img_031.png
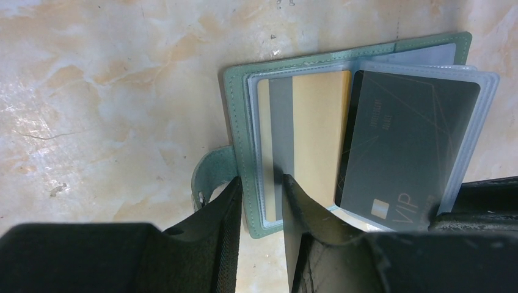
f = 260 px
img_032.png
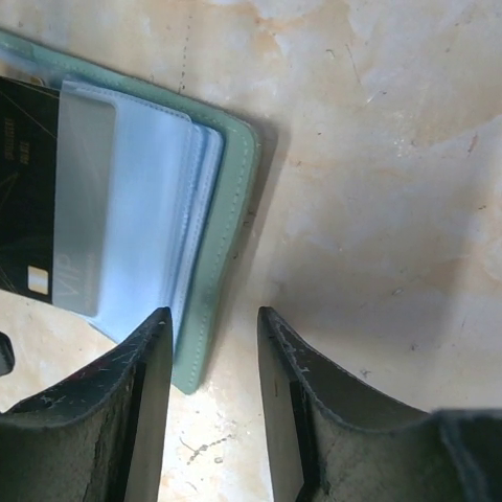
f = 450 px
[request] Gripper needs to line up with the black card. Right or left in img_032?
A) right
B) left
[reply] B
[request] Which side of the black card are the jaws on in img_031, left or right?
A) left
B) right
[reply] A
